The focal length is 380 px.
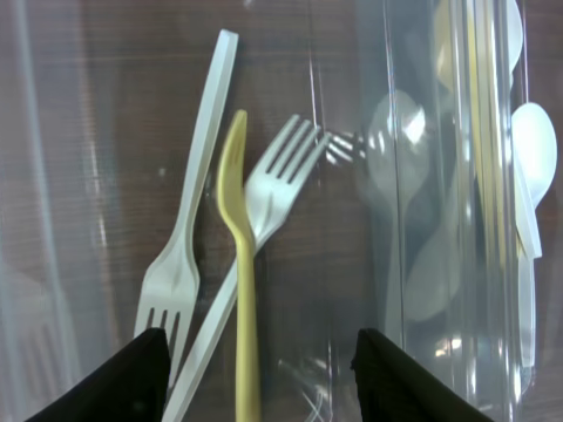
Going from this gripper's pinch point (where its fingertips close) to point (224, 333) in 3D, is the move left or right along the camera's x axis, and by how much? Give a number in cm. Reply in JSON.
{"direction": "left", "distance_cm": 2.5}

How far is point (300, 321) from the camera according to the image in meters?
0.212

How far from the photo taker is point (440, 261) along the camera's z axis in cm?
23.4

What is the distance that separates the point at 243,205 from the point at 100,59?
0.098 meters

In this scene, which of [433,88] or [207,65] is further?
[433,88]

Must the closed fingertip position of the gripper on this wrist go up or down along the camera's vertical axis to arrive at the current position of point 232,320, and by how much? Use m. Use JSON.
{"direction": "down", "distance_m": 0.024}

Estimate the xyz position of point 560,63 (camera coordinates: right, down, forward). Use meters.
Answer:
(0.182, -0.096, 0.254)

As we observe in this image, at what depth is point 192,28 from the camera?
18.7cm

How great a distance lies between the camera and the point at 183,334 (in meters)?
0.194

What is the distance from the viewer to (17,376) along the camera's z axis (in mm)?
173

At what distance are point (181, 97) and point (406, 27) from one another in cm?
13.4

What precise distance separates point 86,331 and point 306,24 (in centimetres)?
19.4

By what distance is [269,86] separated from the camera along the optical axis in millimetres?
200

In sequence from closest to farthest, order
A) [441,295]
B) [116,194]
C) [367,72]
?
[116,194] → [367,72] → [441,295]

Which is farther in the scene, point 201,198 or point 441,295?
point 441,295

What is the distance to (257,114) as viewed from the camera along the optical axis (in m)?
0.199

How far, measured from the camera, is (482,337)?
0.247 meters

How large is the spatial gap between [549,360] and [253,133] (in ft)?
0.831

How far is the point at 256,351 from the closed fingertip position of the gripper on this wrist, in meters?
0.118

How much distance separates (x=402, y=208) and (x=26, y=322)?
0.205 meters

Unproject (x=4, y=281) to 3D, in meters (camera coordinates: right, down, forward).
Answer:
(-0.129, 0.033, 0.169)

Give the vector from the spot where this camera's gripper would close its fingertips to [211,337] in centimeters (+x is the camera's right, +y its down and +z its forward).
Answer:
(-3.2, 3.2, 10.3)

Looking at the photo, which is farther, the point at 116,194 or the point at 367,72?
the point at 367,72

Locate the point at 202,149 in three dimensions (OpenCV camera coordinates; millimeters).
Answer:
(-40, -31, 192)

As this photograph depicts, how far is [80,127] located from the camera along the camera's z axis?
0.575 feet

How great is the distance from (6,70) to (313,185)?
157 mm

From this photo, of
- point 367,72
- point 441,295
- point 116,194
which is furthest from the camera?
point 441,295
